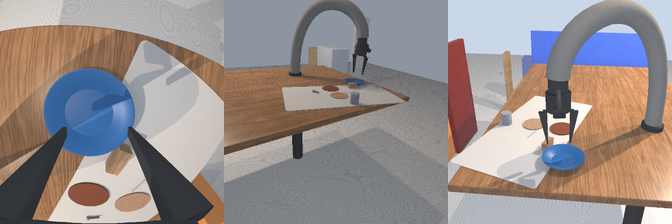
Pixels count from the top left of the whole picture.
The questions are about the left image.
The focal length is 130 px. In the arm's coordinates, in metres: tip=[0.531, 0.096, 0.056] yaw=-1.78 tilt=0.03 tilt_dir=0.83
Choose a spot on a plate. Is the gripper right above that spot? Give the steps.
Plate: pixel (89, 111)
Spot straight below the gripper: (98, 112)
Error right in the picture: about -0.014 m
Error up in the picture: about 0.002 m
Picture right, in the arm's axes = (cos(yaw), sin(yaw)) = (cos(-1.78), sin(-1.78)) = (-0.208, -0.978)
Picture up, in the arm's axes = (-sin(yaw), cos(yaw)) = (0.978, -0.208)
Move = error right * picture right + error up * picture up = -0.014 * (-0.208, -0.978) + 0.002 * (0.978, -0.208) = (0.005, 0.013) m
Target = tip + move = (0.531, 0.096) + (0.005, 0.013) = (0.536, 0.109) m
Length of the move = sqrt(0.005^2 + 0.013^2) = 0.014 m
Lined up (within 0.02 m)? 0.014 < 0.02, so yes
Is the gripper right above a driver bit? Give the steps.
Driver bit: pixel (138, 185)
Spot straight below the gripper: (98, 112)
Error right in the picture: about 0.095 m
Error up in the picture: about -0.177 m
Picture right, in the arm's axes = (cos(yaw), sin(yaw)) = (cos(-1.78), sin(-1.78)) = (-0.208, -0.978)
Picture up, in the arm's axes = (-sin(yaw), cos(yaw)) = (0.978, -0.208)
Move = error right * picture right + error up * picture up = 0.095 * (-0.208, -0.978) + (-0.177) * (0.978, -0.208) = (-0.193, -0.056) m
Target = tip + move = (0.531, 0.096) + (-0.193, -0.056) = (0.338, 0.040) m
Length of the move = sqrt((-0.193)^2 + (-0.056)^2) = 0.201 m
Lined up (within 0.02 m)? 0.201 >= 0.02, so no
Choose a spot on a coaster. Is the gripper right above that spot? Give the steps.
Coaster: pixel (88, 194)
Spot straight below the gripper: (98, 112)
Error right in the picture: about -0.021 m
Error up in the picture: about -0.205 m
Picture right, in the arm's axes = (cos(yaw), sin(yaw)) = (cos(-1.78), sin(-1.78)) = (-0.208, -0.978)
Picture up, in the arm's axes = (-sin(yaw), cos(yaw)) = (0.978, -0.208)
Move = error right * picture right + error up * picture up = -0.021 * (-0.208, -0.978) + (-0.205) * (0.978, -0.208) = (-0.196, 0.063) m
Target = tip + move = (0.531, 0.096) + (-0.196, 0.063) = (0.335, 0.159) m
Length of the move = sqrt((-0.196)^2 + 0.063^2) = 0.206 m
Lined up (within 0.02 m)? 0.206 >= 0.02, so no
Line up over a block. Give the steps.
Block: pixel (118, 159)
Spot straight below the gripper: (98, 112)
Error right in the picture: about 0.035 m
Error up in the picture: about -0.072 m
Picture right, in the arm's axes = (cos(yaw), sin(yaw)) = (cos(-1.78), sin(-1.78)) = (-0.208, -0.978)
Picture up, in the arm's axes = (-sin(yaw), cos(yaw)) = (0.978, -0.208)
Move = error right * picture right + error up * picture up = 0.035 * (-0.208, -0.978) + (-0.072) * (0.978, -0.208) = (-0.078, -0.019) m
Target = tip + move = (0.531, 0.096) + (-0.078, -0.019) = (0.453, 0.077) m
Length of the move = sqrt((-0.078)^2 + (-0.019)^2) = 0.080 m
Already lined up (within 0.02 m)? 0.080 >= 0.02, so no
